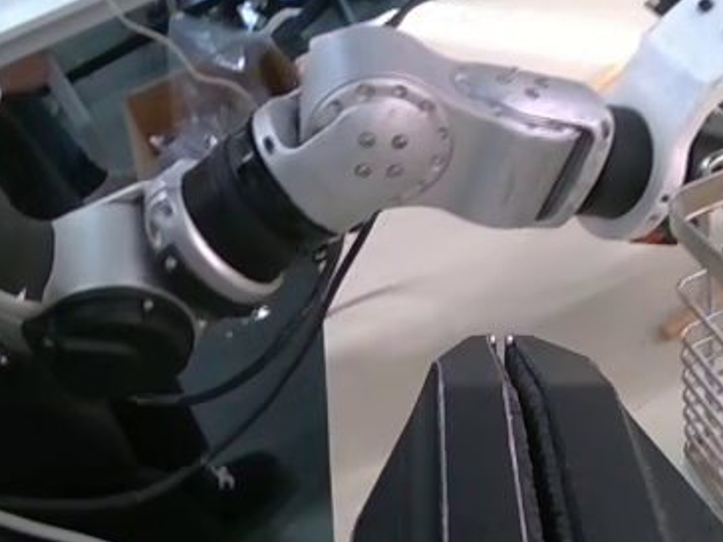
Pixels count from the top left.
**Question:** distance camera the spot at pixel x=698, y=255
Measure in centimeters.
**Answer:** 21.4 centimeters

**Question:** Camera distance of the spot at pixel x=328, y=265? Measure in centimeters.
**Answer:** 36.3 centimeters

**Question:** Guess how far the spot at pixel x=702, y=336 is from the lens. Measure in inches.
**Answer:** 9.7 inches

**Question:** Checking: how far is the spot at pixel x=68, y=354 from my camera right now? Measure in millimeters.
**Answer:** 312 millimeters

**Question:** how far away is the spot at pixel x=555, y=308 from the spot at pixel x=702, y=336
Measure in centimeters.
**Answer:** 13.2 centimeters

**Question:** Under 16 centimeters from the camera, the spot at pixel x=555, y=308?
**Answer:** No

